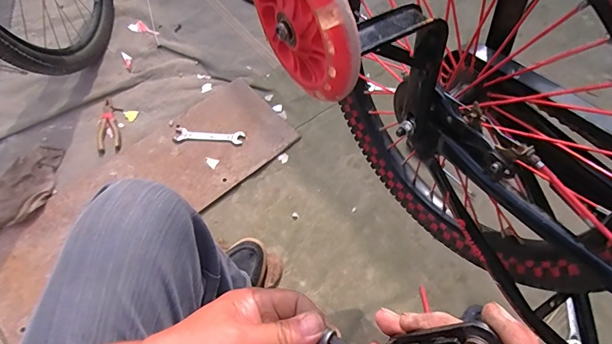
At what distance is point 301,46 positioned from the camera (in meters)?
0.26

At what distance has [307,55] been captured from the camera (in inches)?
10.39

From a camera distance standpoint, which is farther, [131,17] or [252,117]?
[131,17]

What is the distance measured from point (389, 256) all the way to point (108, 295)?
0.62m

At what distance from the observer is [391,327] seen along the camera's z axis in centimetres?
24.2

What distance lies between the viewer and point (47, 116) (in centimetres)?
103.8

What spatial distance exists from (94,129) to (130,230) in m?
0.75

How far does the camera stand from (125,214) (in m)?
0.38

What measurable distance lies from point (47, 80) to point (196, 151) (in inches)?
19.16

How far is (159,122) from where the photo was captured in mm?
1017

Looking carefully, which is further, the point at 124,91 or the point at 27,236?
the point at 124,91

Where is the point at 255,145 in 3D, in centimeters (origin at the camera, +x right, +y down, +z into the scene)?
(-12.5, -6.5, 98.1)

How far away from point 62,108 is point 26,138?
0.377ft

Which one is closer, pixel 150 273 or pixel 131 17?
pixel 150 273

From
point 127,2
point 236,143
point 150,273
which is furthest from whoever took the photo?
point 127,2

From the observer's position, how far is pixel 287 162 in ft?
3.18

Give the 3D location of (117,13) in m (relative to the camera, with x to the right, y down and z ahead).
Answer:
(-0.563, -0.472, 1.181)

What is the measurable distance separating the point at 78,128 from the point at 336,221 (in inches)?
27.66

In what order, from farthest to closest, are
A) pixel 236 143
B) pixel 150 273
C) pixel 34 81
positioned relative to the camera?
pixel 34 81 > pixel 236 143 > pixel 150 273

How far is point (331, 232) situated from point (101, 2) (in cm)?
91.5

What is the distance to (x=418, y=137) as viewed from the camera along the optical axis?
1.496 feet

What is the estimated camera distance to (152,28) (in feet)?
3.76

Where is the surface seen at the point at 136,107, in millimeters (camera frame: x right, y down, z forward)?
(-448, -169, 1045)
